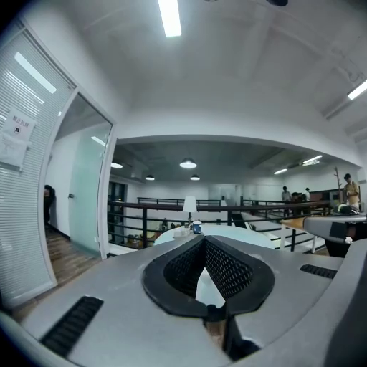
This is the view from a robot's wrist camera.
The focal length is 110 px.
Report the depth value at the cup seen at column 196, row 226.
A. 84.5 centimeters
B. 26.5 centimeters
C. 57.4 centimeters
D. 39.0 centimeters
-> A
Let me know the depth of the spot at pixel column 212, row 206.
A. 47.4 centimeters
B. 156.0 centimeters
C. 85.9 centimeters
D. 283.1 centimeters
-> B
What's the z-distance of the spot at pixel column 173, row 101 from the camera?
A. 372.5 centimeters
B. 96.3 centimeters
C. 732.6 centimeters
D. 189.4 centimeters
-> D
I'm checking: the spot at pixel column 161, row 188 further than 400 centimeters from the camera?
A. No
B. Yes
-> B
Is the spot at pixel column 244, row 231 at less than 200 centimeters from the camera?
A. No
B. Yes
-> B
